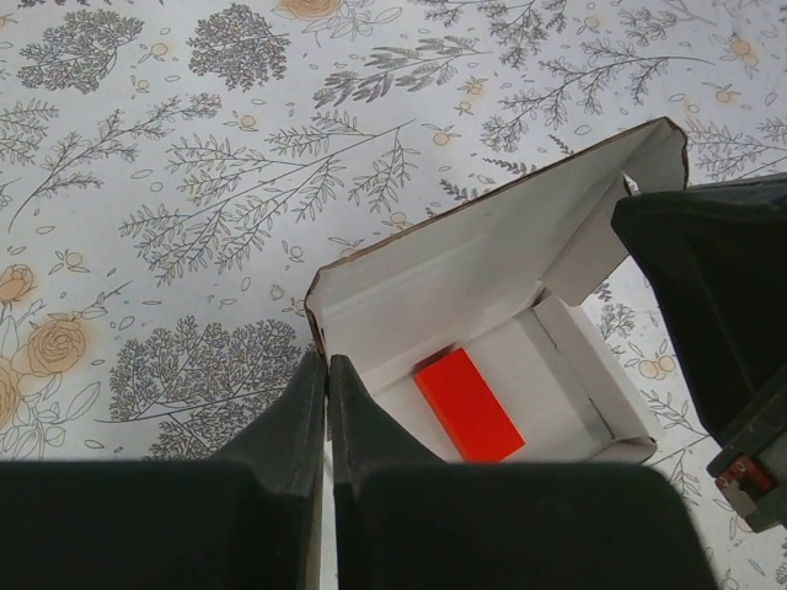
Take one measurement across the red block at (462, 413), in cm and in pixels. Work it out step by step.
Real span ≈ 2.6 cm
Edge pixels: (443, 426), (492, 395)
Span in pixels = √((492 - 443)² + (426 - 395)²) = 58 px
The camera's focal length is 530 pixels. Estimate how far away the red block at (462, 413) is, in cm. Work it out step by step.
Depth = focal length × real span / span in pixels = 530 × 2.6 / 58 = 23.8 cm
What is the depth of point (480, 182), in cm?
28.8
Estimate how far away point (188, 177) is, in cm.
28.0
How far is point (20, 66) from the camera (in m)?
0.297
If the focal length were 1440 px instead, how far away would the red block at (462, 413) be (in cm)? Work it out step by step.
Depth = focal length × real span / span in pixels = 1440 × 2.6 / 58 = 64.6 cm
